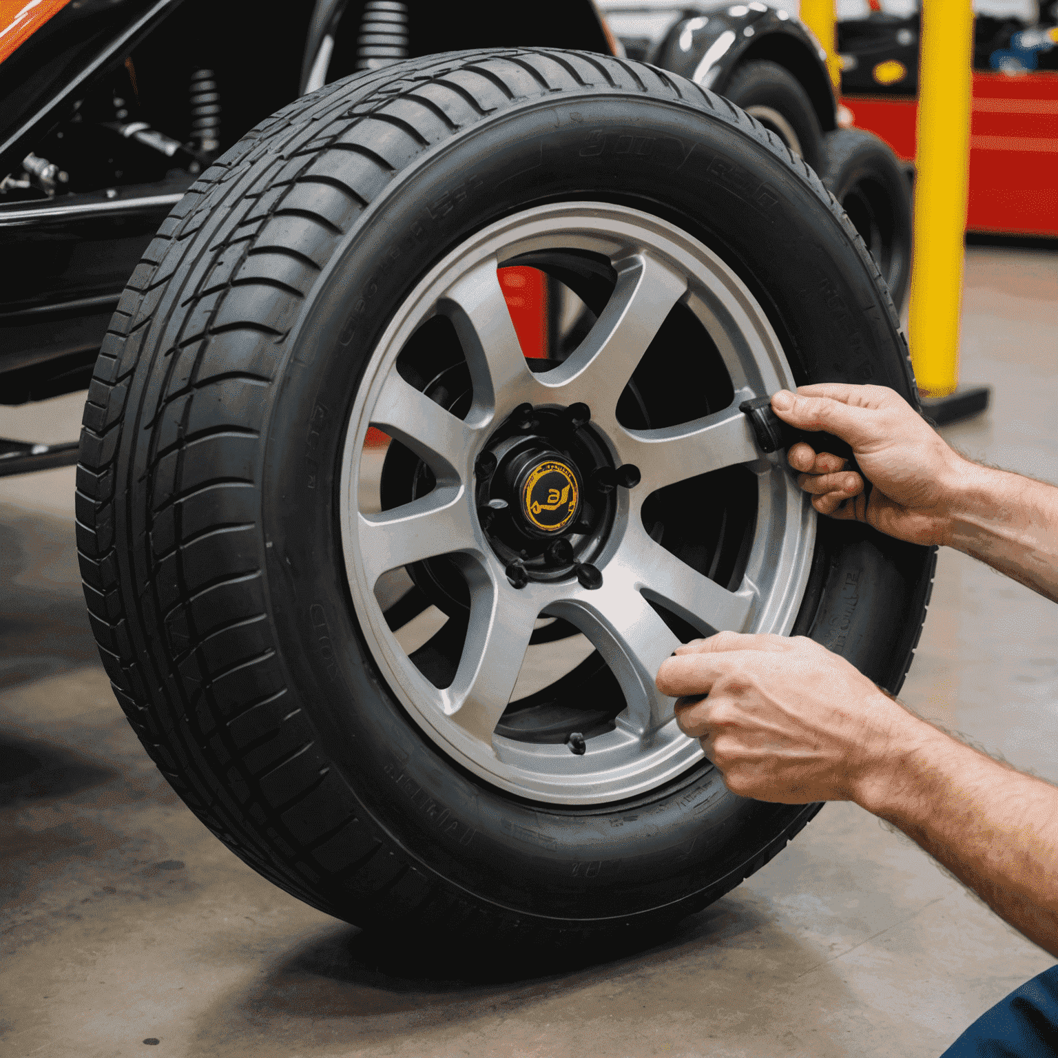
How wide do my fingers need to spread to hold the wheel center cap in feet?
Answer: 0.2ft
checking depth order, the large black tire seen at <274, 456> or the coil spring seen at <205, 111> nearer the camera?
Answer: the large black tire
For the log: distance between the coil spring seen at <205, 111> and the black handheld tool seen at <789, 434> in feet?
Answer: 3.2ft
